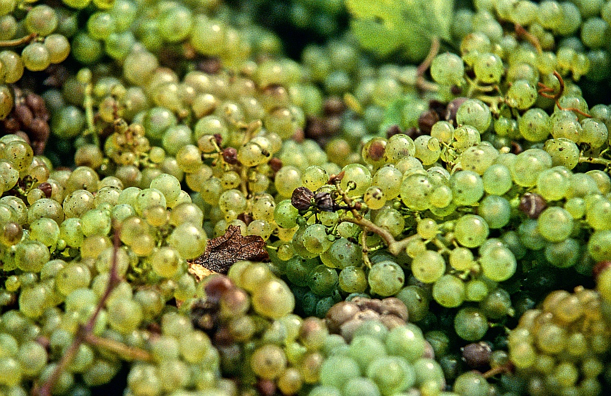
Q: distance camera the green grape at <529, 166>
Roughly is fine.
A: 31 cm
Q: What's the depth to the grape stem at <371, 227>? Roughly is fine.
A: 32 cm
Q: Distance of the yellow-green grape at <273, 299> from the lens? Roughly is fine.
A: 29 cm
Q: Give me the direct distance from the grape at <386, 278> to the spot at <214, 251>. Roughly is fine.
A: 7 cm
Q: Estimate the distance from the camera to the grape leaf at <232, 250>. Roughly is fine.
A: 34 cm
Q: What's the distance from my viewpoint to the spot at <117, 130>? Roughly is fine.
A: 38 cm
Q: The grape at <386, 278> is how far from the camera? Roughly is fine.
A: 31 cm
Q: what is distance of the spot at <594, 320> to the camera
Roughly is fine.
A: 28 cm
